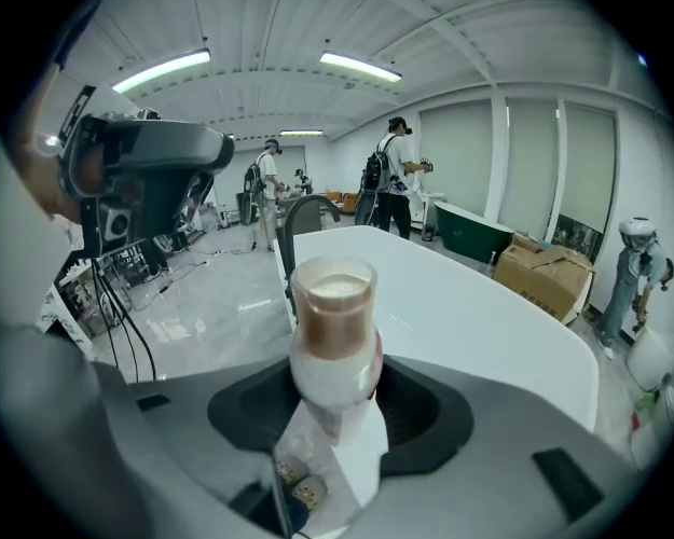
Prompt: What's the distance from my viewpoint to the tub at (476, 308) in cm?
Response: 53 centimeters.

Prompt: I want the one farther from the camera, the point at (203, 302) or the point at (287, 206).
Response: The point at (287, 206).

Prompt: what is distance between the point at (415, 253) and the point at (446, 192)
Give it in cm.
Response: 284 centimeters.

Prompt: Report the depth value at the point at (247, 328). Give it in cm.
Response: 115 centimeters.

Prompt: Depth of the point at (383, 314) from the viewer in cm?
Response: 104 centimeters.

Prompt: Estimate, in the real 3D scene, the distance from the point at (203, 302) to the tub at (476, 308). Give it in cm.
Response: 220 centimeters.

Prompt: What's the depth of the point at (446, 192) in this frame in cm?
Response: 262 centimeters.

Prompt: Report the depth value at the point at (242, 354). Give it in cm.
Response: 94 centimeters.

